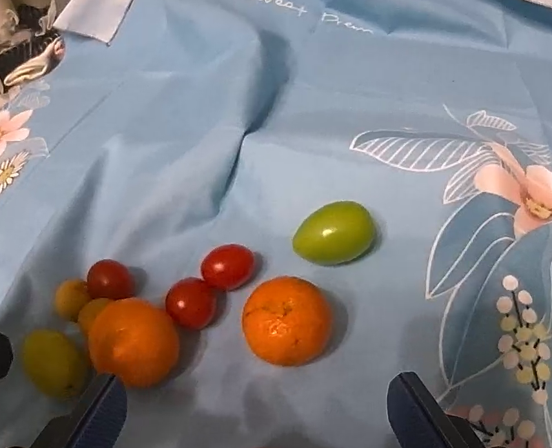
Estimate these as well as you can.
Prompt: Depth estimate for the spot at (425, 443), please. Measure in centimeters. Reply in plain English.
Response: About 7.9cm.

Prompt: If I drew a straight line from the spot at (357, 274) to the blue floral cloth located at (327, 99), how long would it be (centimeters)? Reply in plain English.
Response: About 17.7cm.

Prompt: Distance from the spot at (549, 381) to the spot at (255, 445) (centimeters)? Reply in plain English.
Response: About 13.1cm, straight-line.

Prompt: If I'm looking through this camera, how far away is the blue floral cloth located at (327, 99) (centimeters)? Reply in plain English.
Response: I'd estimate 32.9cm.

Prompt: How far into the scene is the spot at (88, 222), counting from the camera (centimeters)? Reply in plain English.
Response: It's 25.4cm away.

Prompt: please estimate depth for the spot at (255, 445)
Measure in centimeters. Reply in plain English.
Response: 15.8cm or so.

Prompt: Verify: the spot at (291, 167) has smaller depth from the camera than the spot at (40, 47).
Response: Yes.

